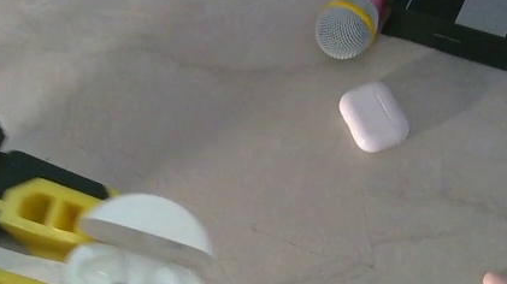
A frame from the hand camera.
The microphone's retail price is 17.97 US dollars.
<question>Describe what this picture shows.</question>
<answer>A pale, faintly veined surface holds a microphone with a yellow ring and a small closed white case, with dark objects at the upper right and a yellow, black and white device at the lower left.</answer>
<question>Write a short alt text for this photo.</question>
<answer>A microphone and a small white case rest on a pale surface, with a yellow and white gripper at the lower left.</answer>
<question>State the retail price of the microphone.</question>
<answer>17.97 US dollars</answer>
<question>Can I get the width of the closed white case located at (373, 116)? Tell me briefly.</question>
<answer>About 0.044 m, judging by the image.</answer>
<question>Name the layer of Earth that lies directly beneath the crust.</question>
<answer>The mantle</answer>
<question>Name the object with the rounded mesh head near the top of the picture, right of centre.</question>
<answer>A microphone</answer>
